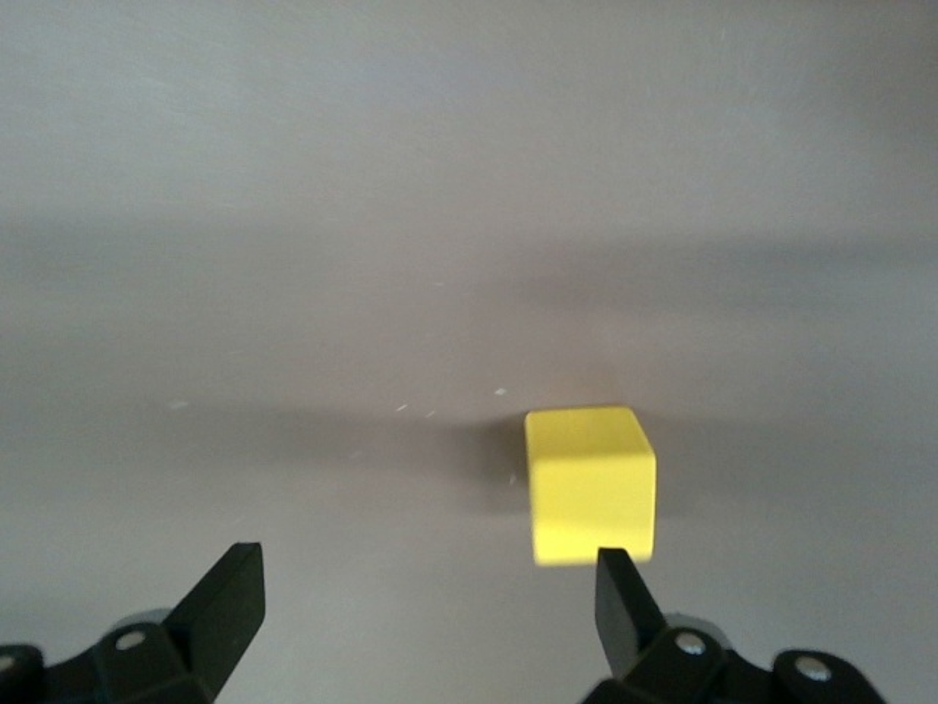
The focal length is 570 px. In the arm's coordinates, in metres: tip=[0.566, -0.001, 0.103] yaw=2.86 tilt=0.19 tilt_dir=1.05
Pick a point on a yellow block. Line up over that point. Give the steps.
Yellow block: at (591, 455)
Spot straight below the gripper: (456, 418)
Error right in the image ≈ 0.053 m
Error up in the image ≈ 0.008 m, after correcting for the viewing angle (in raw pixels, the point is below the landing spot)
Image right, in the arm's axes = (cos(yaw), sin(yaw)) = (cos(2.86), sin(2.86)) = (-0.961, 0.278)
Image up, in the arm's axes = (-sin(yaw), cos(yaw)) = (-0.278, -0.961)
Move = error right × image right + error up × image up = 0.053 × (-0.961, 0.278) + 0.008 × (-0.278, -0.961) = (-0.053, 0.007) m
New position = tip + move = (0.566, -0.001) + (-0.053, 0.007) = (0.513, 0.006) m
Distance to move = √((-0.053)² + 0.007²) = 0.053 m
Lined up before the move (within 0.02 m)? 0.053 ≥ 0.02, so no
